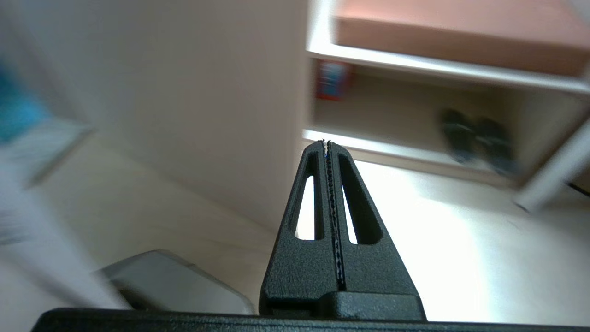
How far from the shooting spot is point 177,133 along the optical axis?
32.27 inches

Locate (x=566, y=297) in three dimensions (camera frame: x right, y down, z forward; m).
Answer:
(0.767, 0.367, 0.830)

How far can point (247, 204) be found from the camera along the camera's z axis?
0.90m

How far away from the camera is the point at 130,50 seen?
66.7 cm

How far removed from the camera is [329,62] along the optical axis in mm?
1157

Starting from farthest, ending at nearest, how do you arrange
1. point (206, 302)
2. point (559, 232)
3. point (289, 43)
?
point (559, 232)
point (206, 302)
point (289, 43)

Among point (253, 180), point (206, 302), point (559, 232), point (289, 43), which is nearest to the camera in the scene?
point (289, 43)

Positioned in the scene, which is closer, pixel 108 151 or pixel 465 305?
pixel 465 305

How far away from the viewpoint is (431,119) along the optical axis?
1196 millimetres

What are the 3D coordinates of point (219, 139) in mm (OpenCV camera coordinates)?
(-190, -71, 731)

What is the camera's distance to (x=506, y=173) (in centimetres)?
103.1

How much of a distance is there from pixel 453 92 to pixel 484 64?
485mm

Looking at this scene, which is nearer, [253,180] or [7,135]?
[253,180]

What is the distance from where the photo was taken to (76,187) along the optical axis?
1.09 meters

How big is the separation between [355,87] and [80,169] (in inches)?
46.71

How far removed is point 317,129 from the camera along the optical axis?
46.77 inches

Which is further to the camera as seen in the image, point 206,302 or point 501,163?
point 501,163

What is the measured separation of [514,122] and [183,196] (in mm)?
1233

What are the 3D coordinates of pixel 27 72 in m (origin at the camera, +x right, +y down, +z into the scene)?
(-1.011, -0.358, 1.100)

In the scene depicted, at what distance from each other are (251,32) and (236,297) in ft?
1.66

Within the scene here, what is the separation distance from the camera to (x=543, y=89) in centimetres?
79.9

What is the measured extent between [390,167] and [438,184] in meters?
0.18

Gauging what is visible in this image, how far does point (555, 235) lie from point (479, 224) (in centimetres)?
23.6
